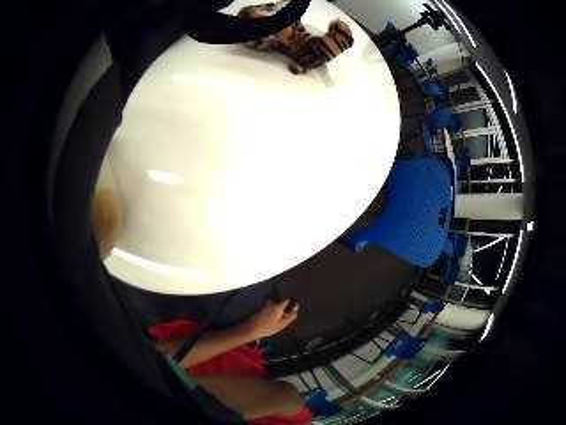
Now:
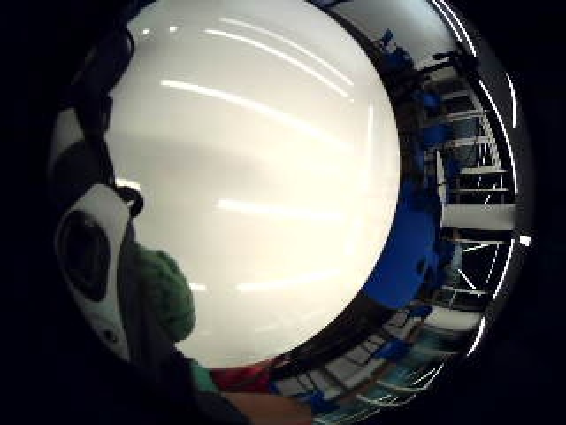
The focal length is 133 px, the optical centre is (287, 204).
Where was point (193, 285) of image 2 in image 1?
[195, 82]
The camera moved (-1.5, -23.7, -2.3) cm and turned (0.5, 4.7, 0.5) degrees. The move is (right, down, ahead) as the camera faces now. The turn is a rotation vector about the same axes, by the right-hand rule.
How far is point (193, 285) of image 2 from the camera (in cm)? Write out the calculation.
Same point in image 1: (195, 82)
Lens distortion: too large to triangulate
Depth by eye ≈ 11.4 cm
